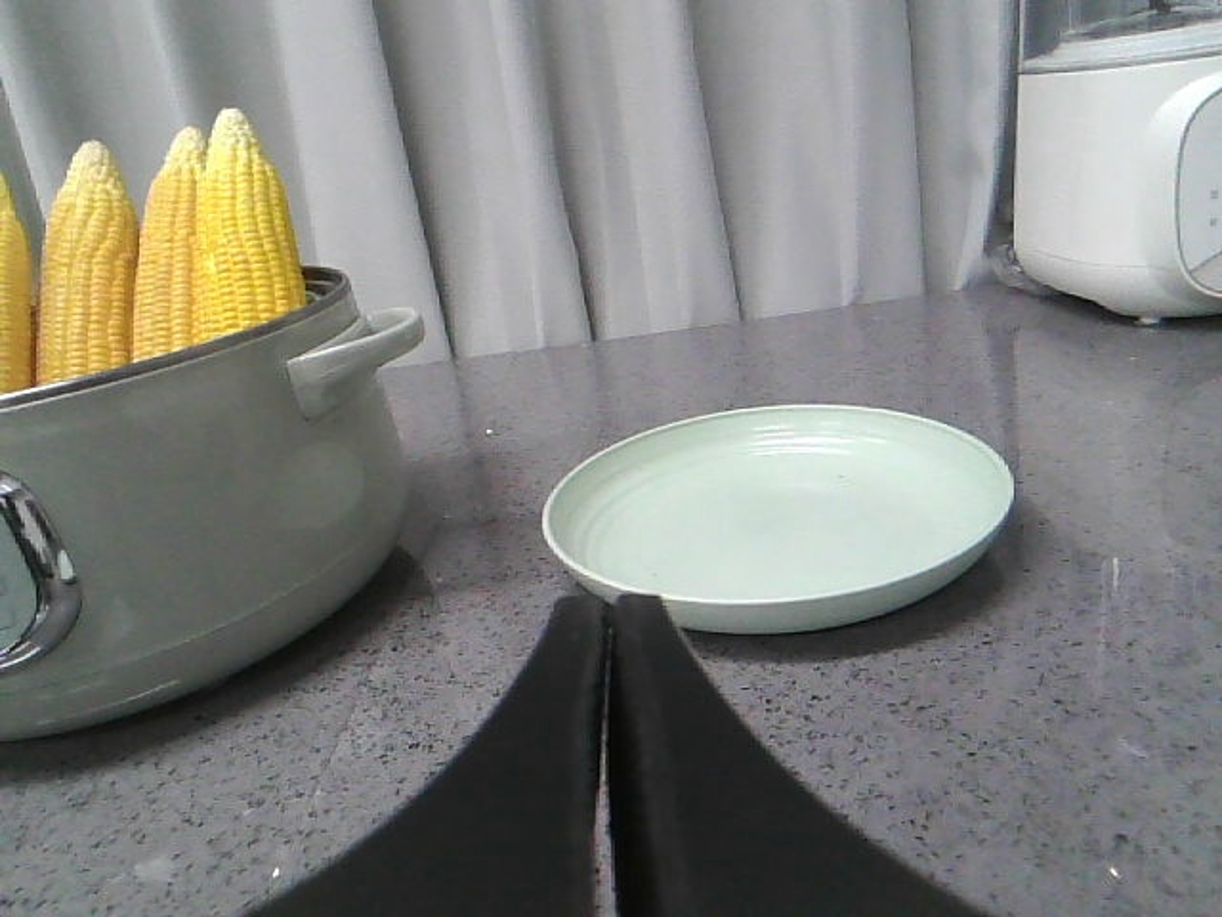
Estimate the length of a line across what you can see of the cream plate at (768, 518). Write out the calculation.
Real span ≈ 18.7 cm
Opposite edges: (543, 518), (1003, 518)
Span in the image = 1003 - 543 = 460 px
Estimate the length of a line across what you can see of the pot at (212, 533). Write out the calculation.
Real span ≈ 11.9 cm
Opposite edges: (140, 362), (263, 654)
Span in the image = sqrt((263 - 140)^2 + (654 - 362)^2) = 317 px
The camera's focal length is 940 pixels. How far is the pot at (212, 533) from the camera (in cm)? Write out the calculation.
Distance = focal length * real span / span in the image = 940 * 11.9 / 317 = 35.3 cm
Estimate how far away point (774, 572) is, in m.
0.387
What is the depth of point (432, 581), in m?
0.437
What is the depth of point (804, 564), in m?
0.390
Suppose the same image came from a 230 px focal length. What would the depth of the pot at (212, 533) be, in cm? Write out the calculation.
Distance = focal length * real span / span in the image = 230 * 11.9 / 317 = 8.6 cm
